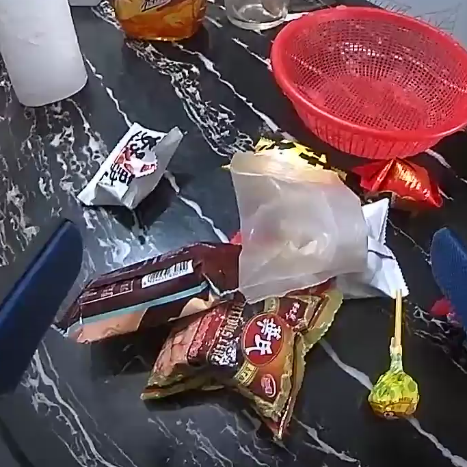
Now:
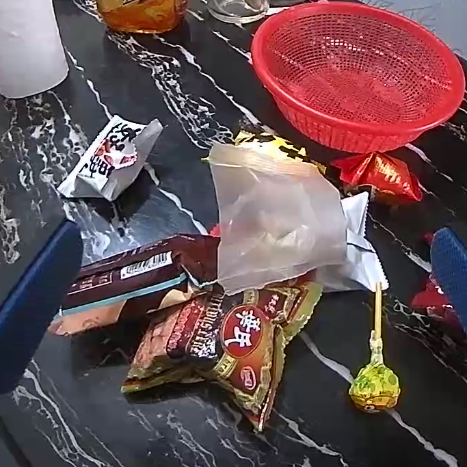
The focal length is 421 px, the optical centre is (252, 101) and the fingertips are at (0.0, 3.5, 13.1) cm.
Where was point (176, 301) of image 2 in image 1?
[197, 310]
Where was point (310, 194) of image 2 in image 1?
[331, 202]
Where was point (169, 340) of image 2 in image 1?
[190, 348]
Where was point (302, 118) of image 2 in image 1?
[322, 125]
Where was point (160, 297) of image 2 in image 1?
[181, 305]
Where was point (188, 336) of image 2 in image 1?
[209, 344]
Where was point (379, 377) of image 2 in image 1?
[398, 384]
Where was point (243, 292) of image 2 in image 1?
[264, 300]
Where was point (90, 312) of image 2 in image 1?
[111, 320]
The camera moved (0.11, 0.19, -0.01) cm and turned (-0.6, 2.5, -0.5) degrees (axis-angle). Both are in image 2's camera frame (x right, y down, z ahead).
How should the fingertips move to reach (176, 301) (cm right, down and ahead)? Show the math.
Same point in image 1: (197, 310)
Lens distortion: too large to triangulate
Depth by eye ≈ 17.9 cm
Right of the camera ≈ -3.6 cm
Down from the camera ≈ 9.4 cm
From the fingertips = (right, down, depth) - fingertips = (-3.6, 9.4, 17.9) - (0.0, 3.5, 13.1) = (-3.6, 5.9, 4.8) cm
Between the fingers? no
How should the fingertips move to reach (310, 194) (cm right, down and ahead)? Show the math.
Same point in image 1: (331, 202)
Lens distortion: small
Corrected for the turn = (331, 202) rotated by (0.6, -2.5, 0.5) degrees = (311, 197)
Shift in y = 197 - 194 = 3 px, too small to triangulate
Depth by eye ≈ 20.8 cm
Right of the camera = (x - centre x) × depth / focal length = (310 - 252) × 20.8 / 421 = 2.9 cm
Down from the camera = (y - centre y) × depth / focal length = (194 - 101) × 20.8 / 421 = 4.6 cm
From the fingertips = (right, down, depth) - fingertips = (2.9, 4.6, 20.8) - (0.0, 3.5, 13.1) = (2.9, 1.1, 7.7) cm
Between the fingers? no
